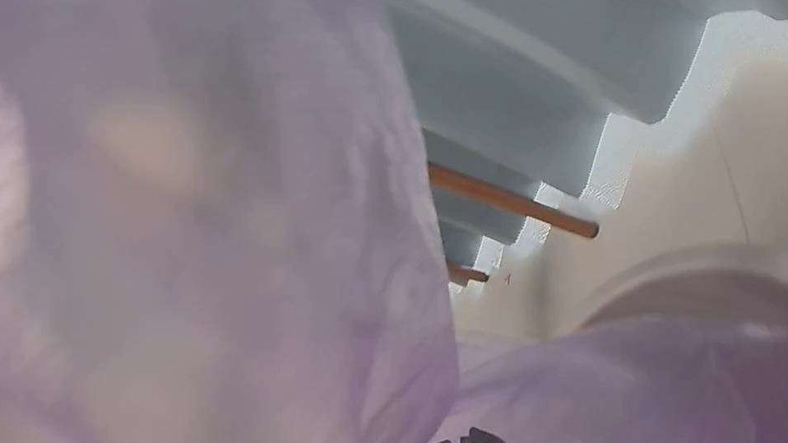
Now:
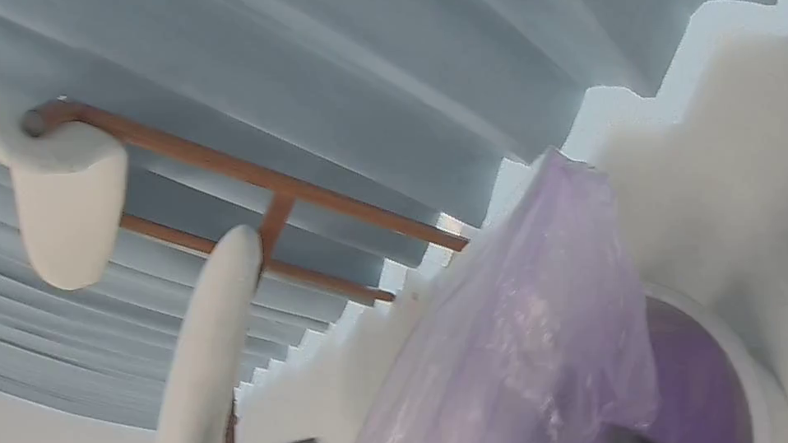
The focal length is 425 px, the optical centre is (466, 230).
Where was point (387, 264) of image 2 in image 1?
[484, 242]
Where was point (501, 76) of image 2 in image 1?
[590, 1]
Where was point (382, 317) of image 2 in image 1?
[475, 299]
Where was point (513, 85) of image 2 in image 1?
[607, 11]
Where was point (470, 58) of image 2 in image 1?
out of view
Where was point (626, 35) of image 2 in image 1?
out of view
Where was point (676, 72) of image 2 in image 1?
out of view
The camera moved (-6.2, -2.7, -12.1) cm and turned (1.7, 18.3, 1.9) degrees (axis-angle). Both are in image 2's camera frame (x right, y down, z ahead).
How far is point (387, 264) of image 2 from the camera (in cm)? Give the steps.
In image 1: (484, 242)
Lens distortion: small
Without the rotation = (484, 242) rotated by (-1.7, -18.3, -1.9) degrees = (346, 257)
Shift in x = 346 − 387 = -41 px
Pixels from centre = 346 − 466 = -120 px
Depth = (focal length × move right − pixels from centre × move ahead) ÷ shift = (425 × (-6.2) − (-120) × (-12.1)) ÷ (-41) = (-2635 − 1452) ÷ (-41) = -4087 ÷ (-41) = 99.7 cm
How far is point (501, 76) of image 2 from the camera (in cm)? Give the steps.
In image 1: (590, 1)
Lens distortion: too large to triangulate
Depth by eye ≈ 57.1 cm
